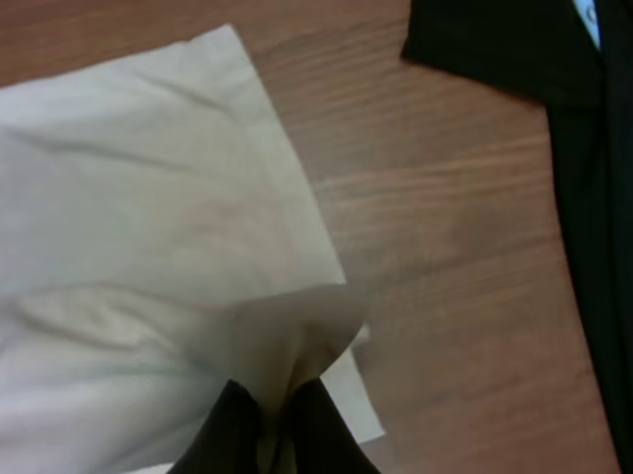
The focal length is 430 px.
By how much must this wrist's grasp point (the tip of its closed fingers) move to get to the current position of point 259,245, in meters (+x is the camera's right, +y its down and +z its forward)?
(-0.033, -0.028, 0.218)

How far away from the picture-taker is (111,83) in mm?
324

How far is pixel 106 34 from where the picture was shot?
33.0 cm

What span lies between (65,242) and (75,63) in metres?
0.146

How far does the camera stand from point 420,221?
0.322 meters

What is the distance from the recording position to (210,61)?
1.087 ft

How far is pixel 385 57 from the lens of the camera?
0.340m

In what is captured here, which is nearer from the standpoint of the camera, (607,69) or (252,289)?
(252,289)

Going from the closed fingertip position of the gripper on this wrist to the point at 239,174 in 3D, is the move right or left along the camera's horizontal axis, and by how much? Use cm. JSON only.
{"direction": "left", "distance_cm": 4.9}

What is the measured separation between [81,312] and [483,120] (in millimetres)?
333

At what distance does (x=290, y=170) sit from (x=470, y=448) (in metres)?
0.231

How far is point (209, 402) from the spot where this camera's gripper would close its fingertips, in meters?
0.226

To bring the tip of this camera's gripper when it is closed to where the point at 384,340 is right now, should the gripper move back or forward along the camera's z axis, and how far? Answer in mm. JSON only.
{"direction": "forward", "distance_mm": 214}

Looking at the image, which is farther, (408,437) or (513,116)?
(513,116)

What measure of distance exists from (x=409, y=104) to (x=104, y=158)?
0.781 ft

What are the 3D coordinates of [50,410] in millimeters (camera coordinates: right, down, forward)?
(-189, 123, 285)

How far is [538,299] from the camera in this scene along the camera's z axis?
0.319 meters

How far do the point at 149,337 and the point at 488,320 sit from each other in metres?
0.241

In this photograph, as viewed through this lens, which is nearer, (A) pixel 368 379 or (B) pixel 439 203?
(A) pixel 368 379

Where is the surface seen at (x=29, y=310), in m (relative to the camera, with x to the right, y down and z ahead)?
(-0.211, 0.054, 0.295)

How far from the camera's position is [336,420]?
6.9 centimetres

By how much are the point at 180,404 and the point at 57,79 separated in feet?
0.889

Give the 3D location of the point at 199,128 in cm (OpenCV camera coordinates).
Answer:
(-9.0, -8.4, 32.3)

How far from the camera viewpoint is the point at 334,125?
32.9cm

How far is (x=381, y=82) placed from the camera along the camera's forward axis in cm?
33.6
